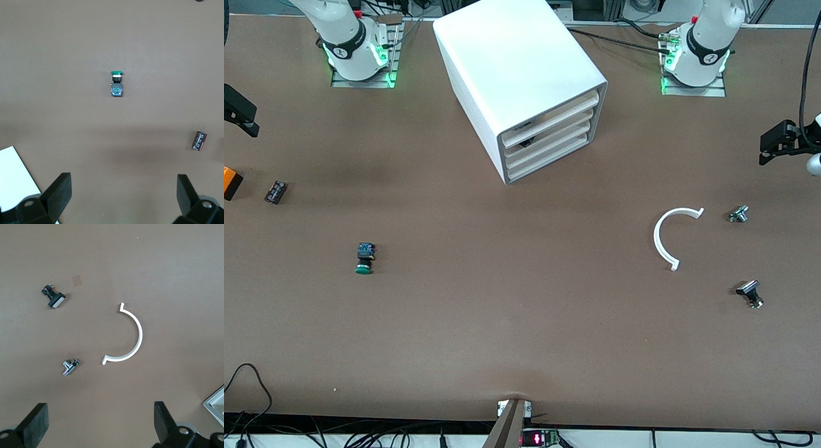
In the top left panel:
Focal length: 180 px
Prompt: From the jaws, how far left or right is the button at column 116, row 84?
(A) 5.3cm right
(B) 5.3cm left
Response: (B) 5.3cm left

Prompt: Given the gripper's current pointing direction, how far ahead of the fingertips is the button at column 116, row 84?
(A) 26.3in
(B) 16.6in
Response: (B) 16.6in

